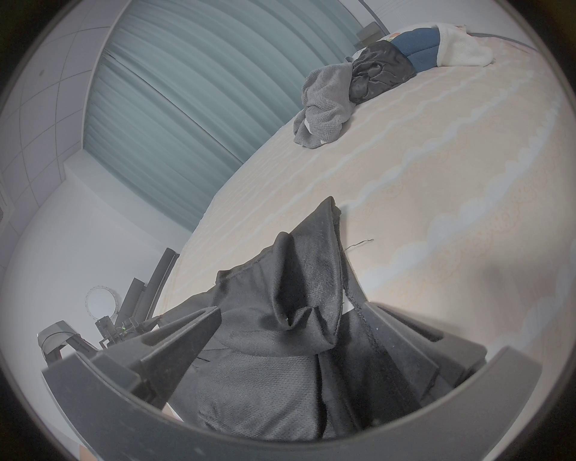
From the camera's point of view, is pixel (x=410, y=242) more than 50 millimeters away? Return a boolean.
true
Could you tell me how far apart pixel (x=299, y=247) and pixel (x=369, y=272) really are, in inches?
2.7 inches
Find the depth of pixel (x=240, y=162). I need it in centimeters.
153.6 centimeters
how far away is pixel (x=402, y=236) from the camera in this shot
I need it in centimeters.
9.3 centimeters
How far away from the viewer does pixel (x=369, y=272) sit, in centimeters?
9.8 centimeters
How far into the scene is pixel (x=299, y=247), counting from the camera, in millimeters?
146 millimeters
